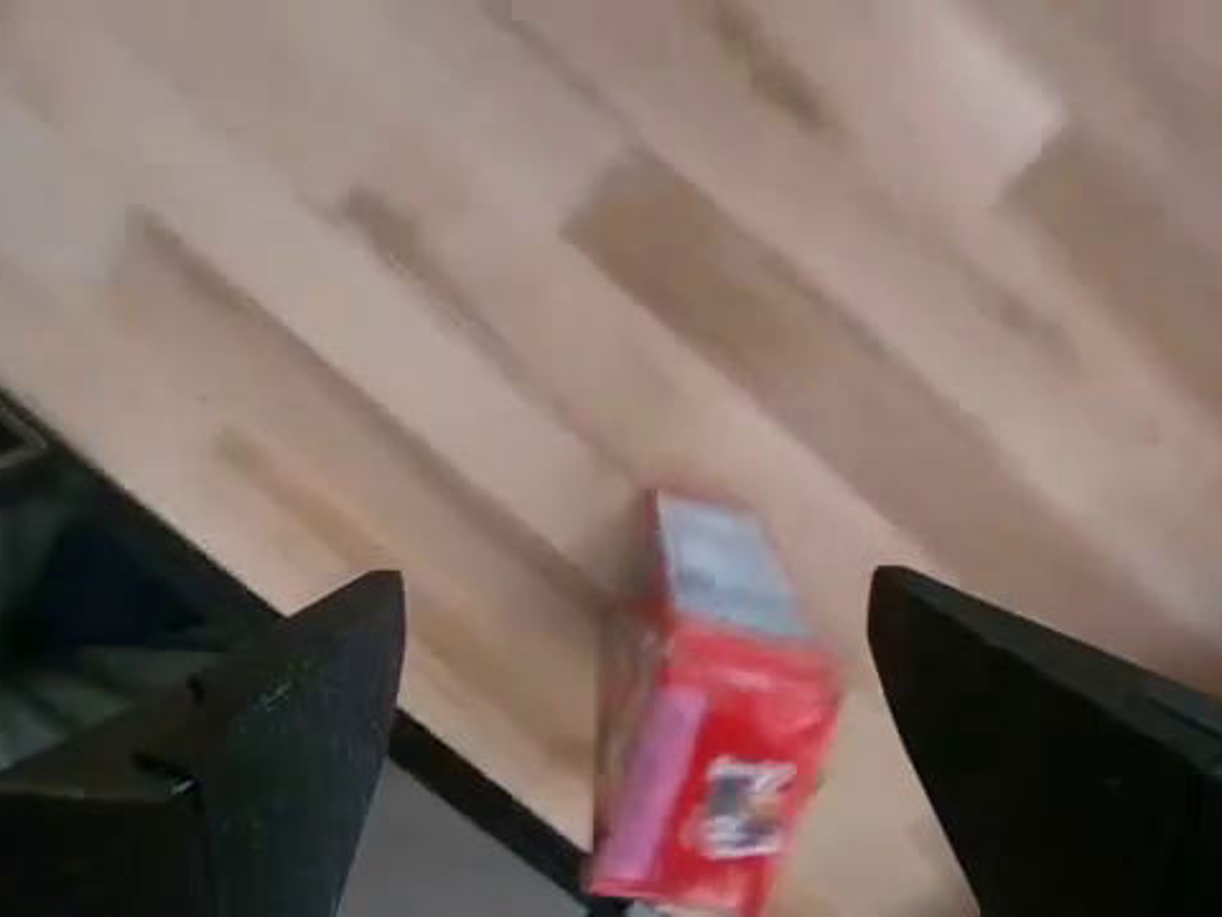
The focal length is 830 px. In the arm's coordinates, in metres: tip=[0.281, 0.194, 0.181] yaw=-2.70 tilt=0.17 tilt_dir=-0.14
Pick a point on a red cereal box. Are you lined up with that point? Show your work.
Red cereal box: at (719, 673)
Going straight down, the gripper lands at: (678, 368)
Gap right in the picture ≈ 0.013 m
Gap up in the picture ≈ -0.054 m
Picture right, in the arm's axes = (cos(yaw), sin(yaw)) = (cos(-2.70), sin(-2.70)) = (-0.904, -0.427)
Picture up, in the arm's axes = (-sin(yaw), cos(yaw)) = (0.427, -0.904)
Move = gap right × picture right + gap up × picture up = 0.013 × (-0.904, -0.427) + (-0.054) × (0.427, -0.904) = (-0.035, 0.043) m
Goal = tip + move = (0.281, 0.194) + (-0.035, 0.043) = (0.246, 0.237) m
Length of the move = √((-0.035)² + 0.043²) = 0.055 m
Lined up (within 0.02 m)? 0.055 ≥ 0.02, so no
